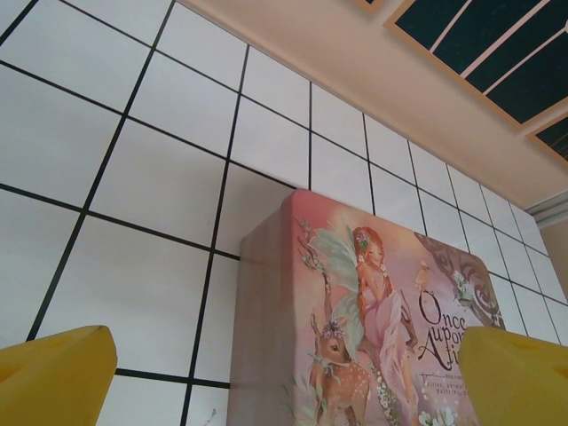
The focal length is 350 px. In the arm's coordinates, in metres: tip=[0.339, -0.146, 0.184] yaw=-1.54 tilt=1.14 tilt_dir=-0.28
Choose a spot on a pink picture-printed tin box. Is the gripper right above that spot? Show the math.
Pink picture-printed tin box: pixel (358, 306)
Going straight down, the gripper lands at: (128, 398)
Offset right in the picture ≈ 0.114 m
Offset up in the picture ≈ 0.056 m
Picture right, in the arm's axes = (cos(yaw), sin(yaw)) = (cos(-1.54), sin(-1.54)) = (0.031, -1.000)
Picture up, in the arm's axes = (-sin(yaw), cos(yaw)) = (1.000, 0.031)
Move = offset right * picture right + offset up * picture up = 0.114 * (0.031, -1.000) + 0.056 * (1.000, 0.031) = (0.060, -0.112) m
Goal = tip + move = (0.339, -0.146) + (0.060, -0.112) = (0.399, -0.258) m
Distance to move = sqrt(0.060^2 + (-0.112)^2) = 0.127 m
Lined up (within 0.02 m)? 0.127 >= 0.02, so no
